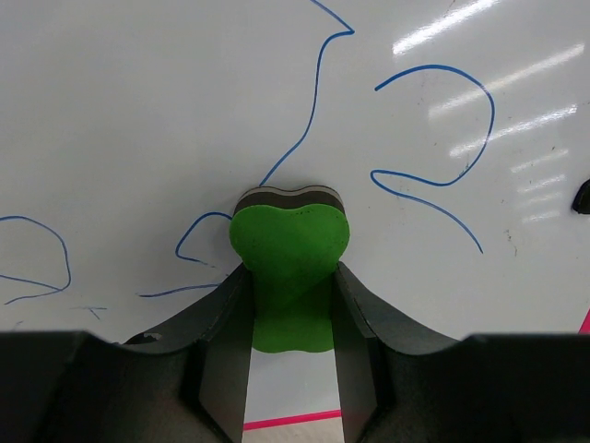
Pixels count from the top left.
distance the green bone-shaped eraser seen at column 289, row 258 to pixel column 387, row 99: 6.2 centimetres
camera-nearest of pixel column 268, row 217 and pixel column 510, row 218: pixel column 268, row 217
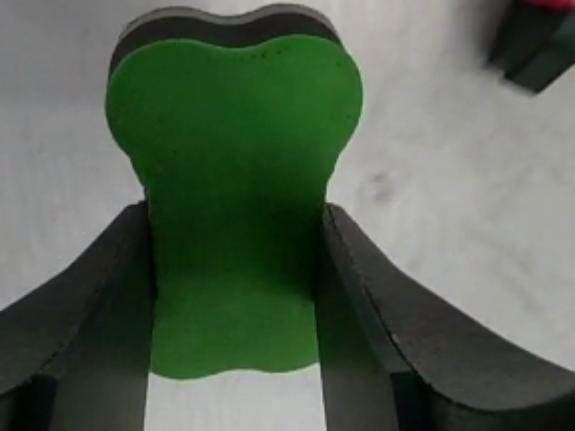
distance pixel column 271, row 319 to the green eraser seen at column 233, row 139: 3.8 centimetres
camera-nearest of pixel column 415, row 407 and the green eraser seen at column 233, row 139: pixel column 415, row 407
